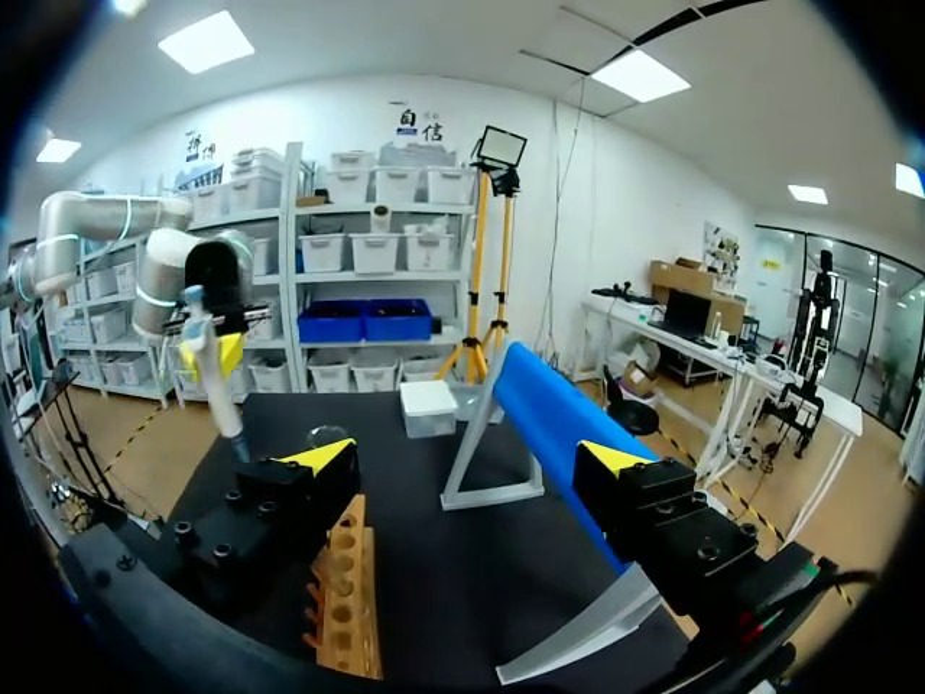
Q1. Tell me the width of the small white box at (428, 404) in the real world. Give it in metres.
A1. Somewhere near 0.105 metres.

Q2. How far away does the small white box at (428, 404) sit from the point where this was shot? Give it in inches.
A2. 23.5 inches or so.

